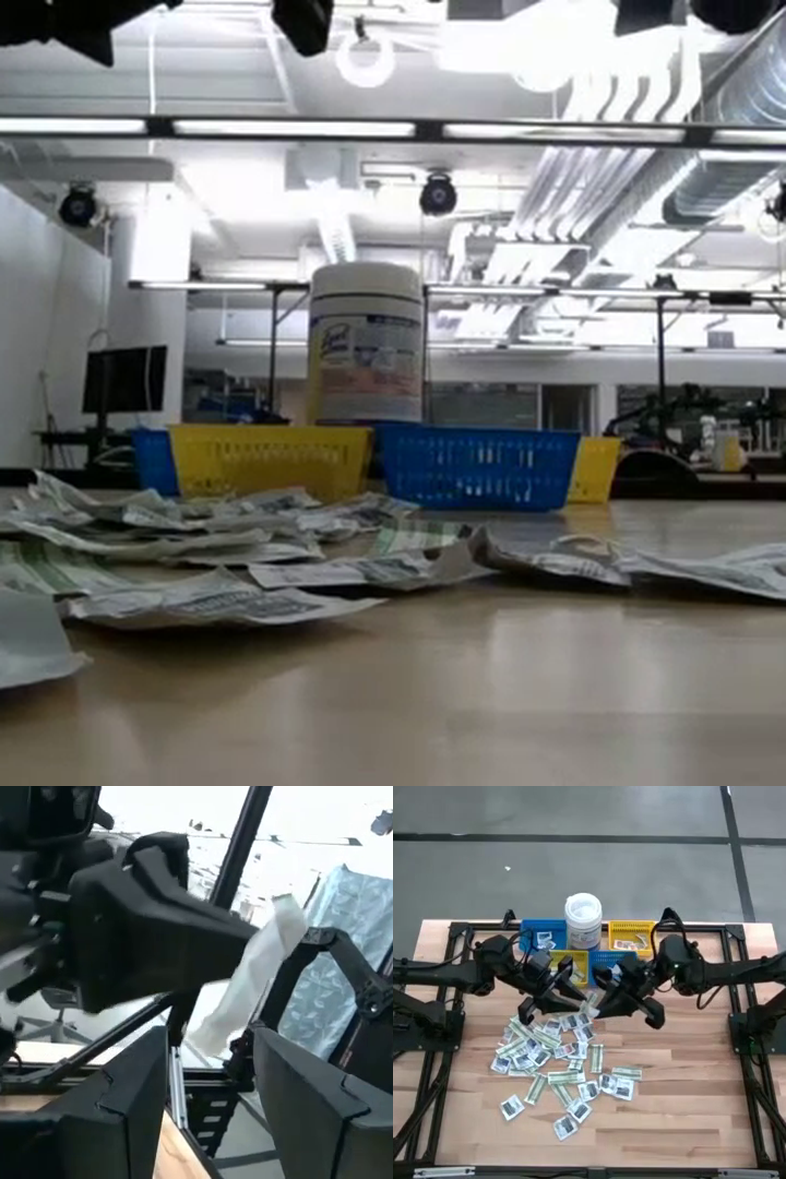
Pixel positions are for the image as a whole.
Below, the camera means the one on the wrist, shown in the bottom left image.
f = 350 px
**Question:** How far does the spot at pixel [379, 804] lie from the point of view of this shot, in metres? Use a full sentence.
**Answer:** The spot at pixel [379, 804] has a depth from the camera of 3.202 metres.

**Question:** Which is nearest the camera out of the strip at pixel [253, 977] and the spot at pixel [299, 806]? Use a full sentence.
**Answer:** From the camera's viewpoint, the closer of the strip at pixel [253, 977] and the spot at pixel [299, 806] is the strip at pixel [253, 977].

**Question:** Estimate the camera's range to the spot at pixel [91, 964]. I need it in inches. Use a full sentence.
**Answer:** The estimated depth of the spot at pixel [91, 964] from the camera is 5.3 inches.

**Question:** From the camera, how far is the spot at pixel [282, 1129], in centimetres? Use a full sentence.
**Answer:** In this image, the depth of the spot at pixel [282, 1129] is roughly 8.4 centimetres.

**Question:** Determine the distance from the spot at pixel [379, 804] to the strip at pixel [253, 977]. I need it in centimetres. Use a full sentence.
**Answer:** A straight line from the spot at pixel [379, 804] to the strip at pixel [253, 977] would be 381.4 centimetres long.

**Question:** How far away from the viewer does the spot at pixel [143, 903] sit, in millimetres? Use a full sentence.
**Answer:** In camera coordinates, the spot at pixel [143, 903] has a depth of 142 millimetres.

